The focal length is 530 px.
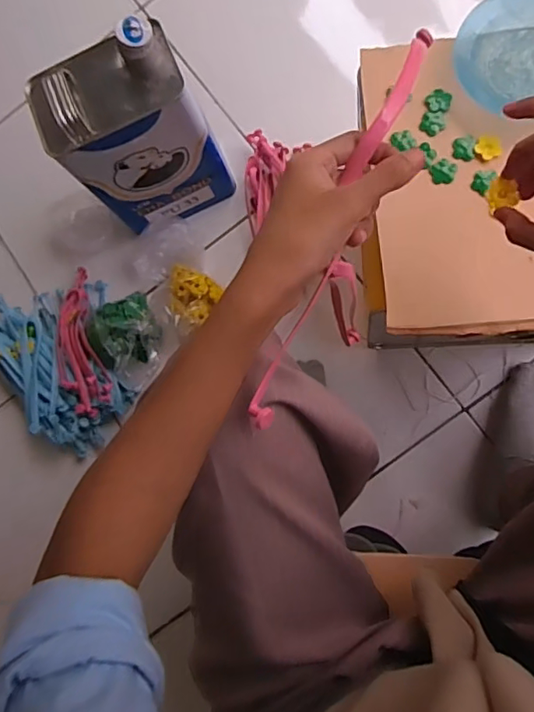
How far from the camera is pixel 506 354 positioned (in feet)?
2.226

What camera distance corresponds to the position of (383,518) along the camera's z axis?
67.6cm

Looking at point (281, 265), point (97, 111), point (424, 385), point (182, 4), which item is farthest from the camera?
point (182, 4)

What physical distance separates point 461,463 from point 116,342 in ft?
1.546

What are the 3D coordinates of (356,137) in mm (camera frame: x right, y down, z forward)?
(53, -128, 310)

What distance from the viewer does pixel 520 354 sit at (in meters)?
0.675

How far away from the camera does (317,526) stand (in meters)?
0.381

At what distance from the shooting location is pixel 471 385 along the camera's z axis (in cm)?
68.3

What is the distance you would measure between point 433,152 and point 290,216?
0.881 feet

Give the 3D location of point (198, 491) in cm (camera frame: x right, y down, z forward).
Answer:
(-4.4, 8.6, 33.8)

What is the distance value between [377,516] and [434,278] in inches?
13.16

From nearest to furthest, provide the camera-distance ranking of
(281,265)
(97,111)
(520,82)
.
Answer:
(281,265) → (520,82) → (97,111)

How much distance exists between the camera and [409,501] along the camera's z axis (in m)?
0.678

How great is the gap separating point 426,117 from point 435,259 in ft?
0.433

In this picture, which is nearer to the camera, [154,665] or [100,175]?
[154,665]

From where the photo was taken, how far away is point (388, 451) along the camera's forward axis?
2.285 feet

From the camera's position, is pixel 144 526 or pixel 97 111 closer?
pixel 144 526

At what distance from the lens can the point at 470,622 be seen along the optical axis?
0.407m

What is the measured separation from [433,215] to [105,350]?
1.391 feet

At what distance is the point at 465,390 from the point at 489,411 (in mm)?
39

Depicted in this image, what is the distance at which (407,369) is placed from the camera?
0.703 meters

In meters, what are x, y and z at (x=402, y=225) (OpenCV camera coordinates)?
(0.124, -0.120, 0.487)

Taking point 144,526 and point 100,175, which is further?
point 100,175
